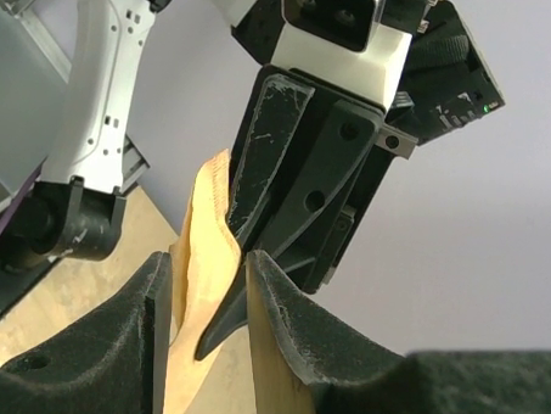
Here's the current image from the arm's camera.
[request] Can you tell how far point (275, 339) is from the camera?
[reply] 0.085 meters
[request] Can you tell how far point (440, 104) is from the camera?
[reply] 0.295 meters
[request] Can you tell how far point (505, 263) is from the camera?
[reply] 0.747 meters
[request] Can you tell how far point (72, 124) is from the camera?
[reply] 0.471 meters
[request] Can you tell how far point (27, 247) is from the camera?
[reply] 0.495 meters
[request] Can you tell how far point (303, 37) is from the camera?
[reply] 0.237 meters
